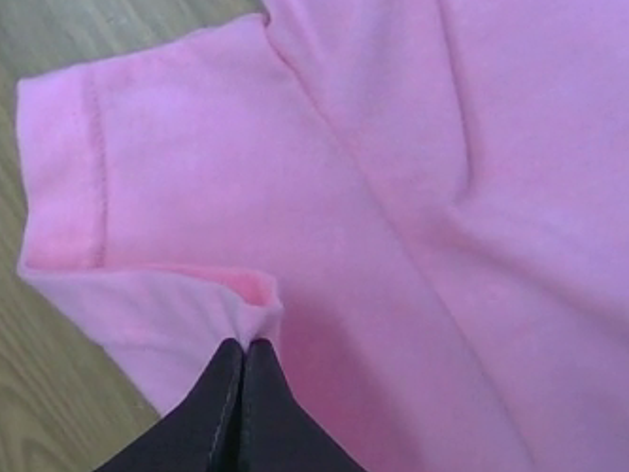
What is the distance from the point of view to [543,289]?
0.19 meters

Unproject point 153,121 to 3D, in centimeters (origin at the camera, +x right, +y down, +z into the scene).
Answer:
(-4.5, -3.2, 20.6)

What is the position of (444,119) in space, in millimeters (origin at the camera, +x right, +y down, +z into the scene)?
(32, -29, 187)

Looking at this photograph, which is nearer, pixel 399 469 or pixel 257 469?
pixel 257 469

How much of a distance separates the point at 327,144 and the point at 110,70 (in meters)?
0.07

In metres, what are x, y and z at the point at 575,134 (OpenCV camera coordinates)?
(0.062, -0.024, 0.183)

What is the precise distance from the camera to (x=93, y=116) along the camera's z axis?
20.8 cm

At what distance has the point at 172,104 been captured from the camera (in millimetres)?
205

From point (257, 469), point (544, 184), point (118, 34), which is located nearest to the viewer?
point (257, 469)

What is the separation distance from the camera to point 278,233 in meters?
0.20

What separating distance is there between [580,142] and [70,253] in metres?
0.14

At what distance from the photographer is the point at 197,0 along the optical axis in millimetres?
203

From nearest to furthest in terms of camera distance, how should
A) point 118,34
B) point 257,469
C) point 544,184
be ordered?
point 257,469, point 544,184, point 118,34

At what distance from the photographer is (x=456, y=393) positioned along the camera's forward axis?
197 millimetres

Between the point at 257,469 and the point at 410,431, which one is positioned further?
the point at 410,431

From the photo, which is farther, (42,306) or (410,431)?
(42,306)

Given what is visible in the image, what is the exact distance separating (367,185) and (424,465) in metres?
0.08

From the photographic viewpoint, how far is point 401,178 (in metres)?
0.19

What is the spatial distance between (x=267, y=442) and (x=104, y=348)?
0.443ft

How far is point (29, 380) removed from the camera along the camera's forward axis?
0.23 meters

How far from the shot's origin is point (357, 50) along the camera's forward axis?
7.49 inches

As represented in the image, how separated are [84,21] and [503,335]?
0.472ft

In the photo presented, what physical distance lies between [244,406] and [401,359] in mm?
98
